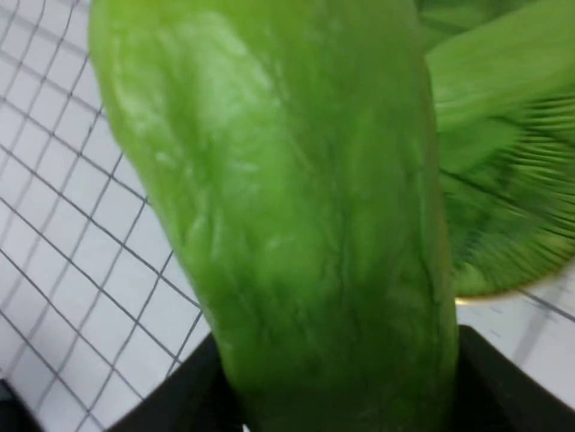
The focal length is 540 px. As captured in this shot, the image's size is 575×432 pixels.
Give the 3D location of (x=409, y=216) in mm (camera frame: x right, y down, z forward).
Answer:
(18, 0, 79)

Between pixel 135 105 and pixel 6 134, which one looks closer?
pixel 135 105

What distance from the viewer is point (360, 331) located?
81mm

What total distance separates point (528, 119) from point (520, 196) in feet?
0.137

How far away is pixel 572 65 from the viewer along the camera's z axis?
0.894ft

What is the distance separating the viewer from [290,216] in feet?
0.245

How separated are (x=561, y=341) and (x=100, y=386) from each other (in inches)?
13.68

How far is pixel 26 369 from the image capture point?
0.500 meters

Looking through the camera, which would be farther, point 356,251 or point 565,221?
point 565,221

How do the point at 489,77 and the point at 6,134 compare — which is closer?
the point at 489,77

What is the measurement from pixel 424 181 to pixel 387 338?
2.4 centimetres

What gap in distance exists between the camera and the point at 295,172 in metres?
0.073

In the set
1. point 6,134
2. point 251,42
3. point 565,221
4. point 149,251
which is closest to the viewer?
point 251,42

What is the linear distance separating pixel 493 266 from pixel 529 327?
39 millimetres

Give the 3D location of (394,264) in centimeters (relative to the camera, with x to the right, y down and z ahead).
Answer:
(1.6, 0.7, 7.9)

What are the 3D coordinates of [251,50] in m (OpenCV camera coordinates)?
(-0.004, -0.021, 0.070)

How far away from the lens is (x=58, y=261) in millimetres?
500

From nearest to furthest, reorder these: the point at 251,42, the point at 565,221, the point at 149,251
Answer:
the point at 251,42, the point at 565,221, the point at 149,251

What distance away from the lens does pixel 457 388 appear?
0.099 m

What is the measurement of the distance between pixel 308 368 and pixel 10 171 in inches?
21.84

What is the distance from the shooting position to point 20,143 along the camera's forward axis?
0.558m

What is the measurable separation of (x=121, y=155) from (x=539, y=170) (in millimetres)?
338

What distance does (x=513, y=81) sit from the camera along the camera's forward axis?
0.938ft
